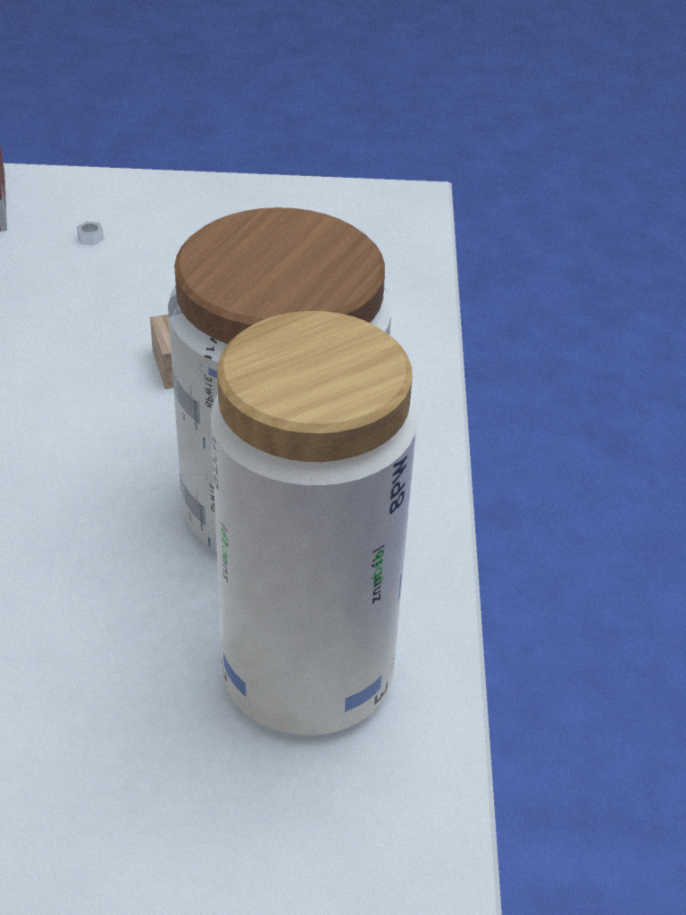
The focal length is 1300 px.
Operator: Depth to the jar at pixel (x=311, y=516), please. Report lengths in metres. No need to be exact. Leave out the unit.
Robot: 0.39
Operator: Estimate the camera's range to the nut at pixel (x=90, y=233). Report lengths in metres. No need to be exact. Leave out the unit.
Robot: 0.70
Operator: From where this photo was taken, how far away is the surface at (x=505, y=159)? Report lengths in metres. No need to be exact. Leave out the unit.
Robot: 2.38
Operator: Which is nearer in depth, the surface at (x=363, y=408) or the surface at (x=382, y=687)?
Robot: surface at (x=363, y=408)
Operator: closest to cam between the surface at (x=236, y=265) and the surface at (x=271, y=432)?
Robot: surface at (x=271, y=432)
